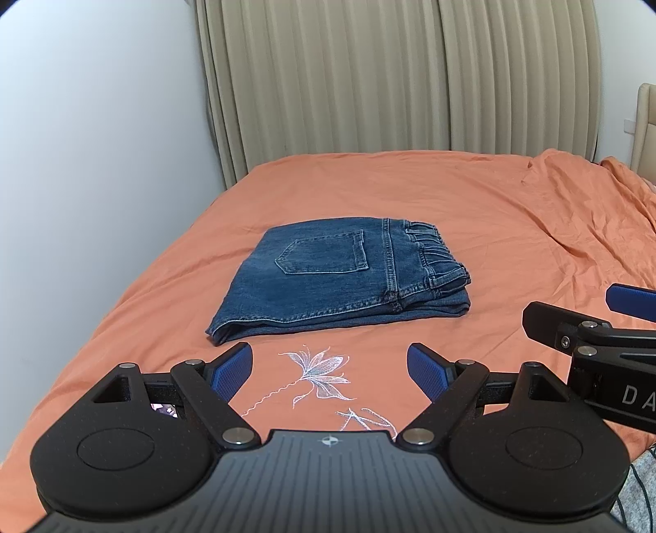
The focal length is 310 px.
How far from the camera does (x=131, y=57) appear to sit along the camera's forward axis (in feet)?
2.630

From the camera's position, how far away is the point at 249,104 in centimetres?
145.2

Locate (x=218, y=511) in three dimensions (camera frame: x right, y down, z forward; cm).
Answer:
(-1.9, 4.1, 3.9)

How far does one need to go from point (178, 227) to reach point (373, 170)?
0.926 meters

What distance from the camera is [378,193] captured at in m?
0.733

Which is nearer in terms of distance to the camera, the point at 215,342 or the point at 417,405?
the point at 417,405

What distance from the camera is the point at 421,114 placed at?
1425 mm

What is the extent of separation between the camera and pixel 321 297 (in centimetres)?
39.2

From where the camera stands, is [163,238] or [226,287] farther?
[163,238]

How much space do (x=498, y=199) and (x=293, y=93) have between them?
123.7 centimetres

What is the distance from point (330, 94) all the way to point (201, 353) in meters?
1.503

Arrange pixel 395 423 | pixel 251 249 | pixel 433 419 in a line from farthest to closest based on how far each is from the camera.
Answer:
pixel 251 249 → pixel 395 423 → pixel 433 419

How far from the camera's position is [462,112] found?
1.403m

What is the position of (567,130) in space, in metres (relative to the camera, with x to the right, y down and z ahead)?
(1.502, -0.914, 1.303)

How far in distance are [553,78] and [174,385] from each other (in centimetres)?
212.4

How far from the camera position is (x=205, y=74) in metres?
1.363

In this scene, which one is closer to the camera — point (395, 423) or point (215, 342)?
point (395, 423)

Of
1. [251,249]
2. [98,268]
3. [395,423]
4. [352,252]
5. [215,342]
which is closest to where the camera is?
[395,423]

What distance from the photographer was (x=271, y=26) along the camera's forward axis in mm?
1200

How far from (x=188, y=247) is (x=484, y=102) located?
65.85 inches

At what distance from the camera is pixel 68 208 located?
67.8cm

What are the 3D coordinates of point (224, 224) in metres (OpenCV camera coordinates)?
(-0.227, -0.114, 0.641)

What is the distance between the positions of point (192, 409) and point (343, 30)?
5.693 ft
